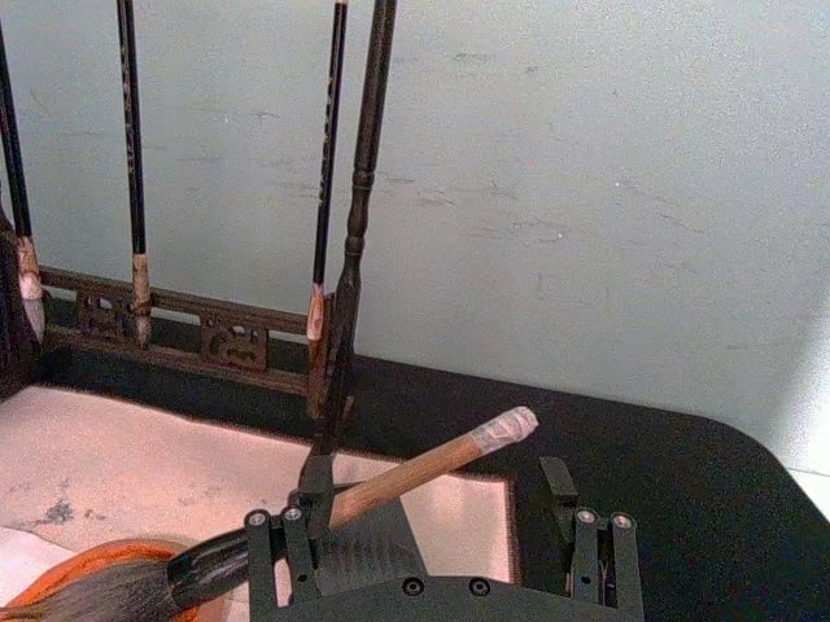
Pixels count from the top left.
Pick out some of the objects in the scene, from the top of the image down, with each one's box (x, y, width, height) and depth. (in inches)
1. beige felt mat: [0, 387, 512, 194], 13.2 in
2. large calligraphy brush: [0, 407, 538, 215], 8.2 in
3. orange bowl: [8, 539, 215, 83], 10.6 in

